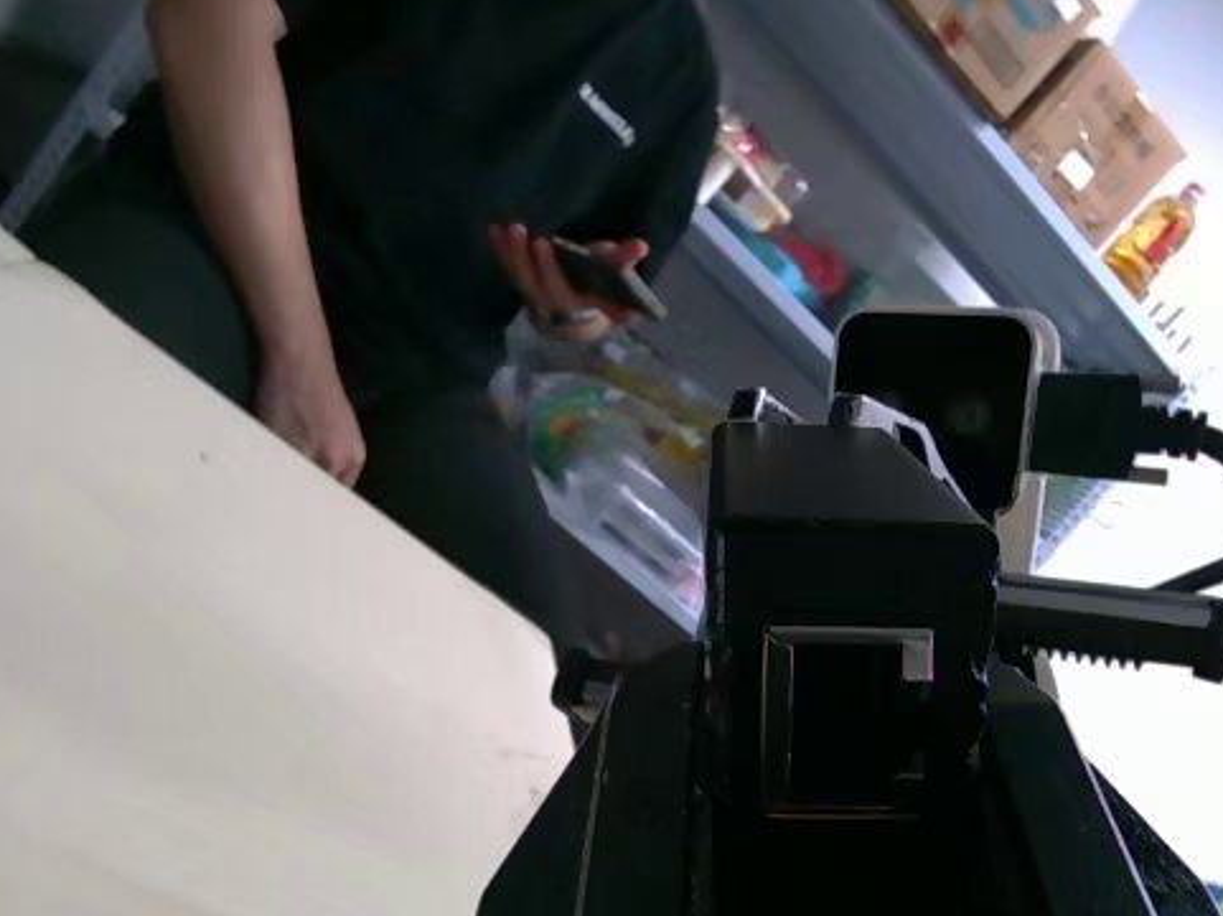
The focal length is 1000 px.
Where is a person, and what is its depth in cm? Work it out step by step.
Location: (408, 209)
Endpoints: (108, 147), (595, 299)
Size in the image = sqrt((595 - 108)**2 + (299 - 147)**2) = 510 px
True size ~ 43.3 cm
Distance from the camera = focal length * true size / size in the image = 1000 * 43.3 / 510 = 84.9 cm
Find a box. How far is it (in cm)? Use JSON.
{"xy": [1092, 138], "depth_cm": 142.9}
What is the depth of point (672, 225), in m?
1.072
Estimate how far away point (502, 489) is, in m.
0.922
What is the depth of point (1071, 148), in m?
1.427
